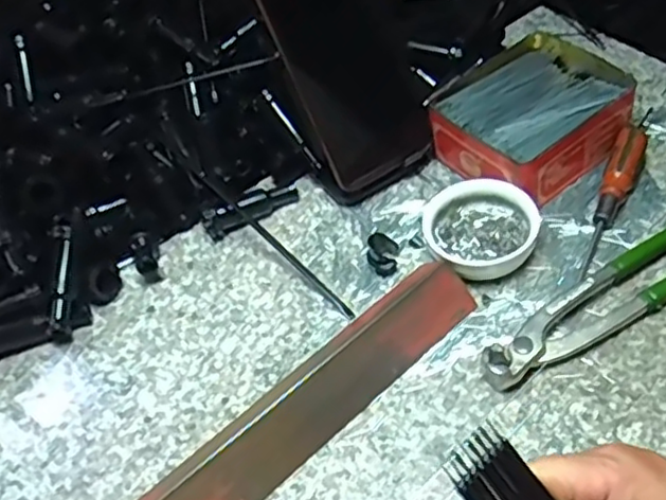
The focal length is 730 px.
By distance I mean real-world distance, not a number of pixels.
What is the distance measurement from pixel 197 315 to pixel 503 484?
26.1cm

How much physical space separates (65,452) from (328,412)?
0.152 m

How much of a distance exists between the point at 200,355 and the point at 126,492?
0.294 feet

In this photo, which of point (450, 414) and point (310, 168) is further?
point (310, 168)

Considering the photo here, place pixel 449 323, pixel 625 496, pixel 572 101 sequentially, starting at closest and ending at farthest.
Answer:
pixel 625 496, pixel 449 323, pixel 572 101

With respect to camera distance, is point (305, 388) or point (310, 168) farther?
point (310, 168)

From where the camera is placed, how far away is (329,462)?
0.396 meters

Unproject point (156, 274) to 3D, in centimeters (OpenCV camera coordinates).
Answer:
(-11.6, 1.7, 51.5)

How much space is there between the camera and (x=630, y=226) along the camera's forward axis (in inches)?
18.27

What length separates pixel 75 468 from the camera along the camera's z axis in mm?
429

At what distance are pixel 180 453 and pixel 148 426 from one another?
0.029m

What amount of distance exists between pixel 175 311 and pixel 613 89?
1.115ft

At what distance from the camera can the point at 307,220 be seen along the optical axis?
1.726 feet

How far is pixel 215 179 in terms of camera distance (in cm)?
53.2

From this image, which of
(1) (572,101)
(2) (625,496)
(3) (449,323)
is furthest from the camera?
(1) (572,101)

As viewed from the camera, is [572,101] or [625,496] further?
[572,101]

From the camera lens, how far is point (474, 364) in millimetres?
416

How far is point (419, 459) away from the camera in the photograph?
38.5cm

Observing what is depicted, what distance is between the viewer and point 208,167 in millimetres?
533

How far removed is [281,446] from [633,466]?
19.0cm

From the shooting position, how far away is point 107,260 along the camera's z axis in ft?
1.678

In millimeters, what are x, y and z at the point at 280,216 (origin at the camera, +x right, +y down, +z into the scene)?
(-36, -23, 534)

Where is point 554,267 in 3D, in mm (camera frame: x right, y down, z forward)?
(142, 11, 453)
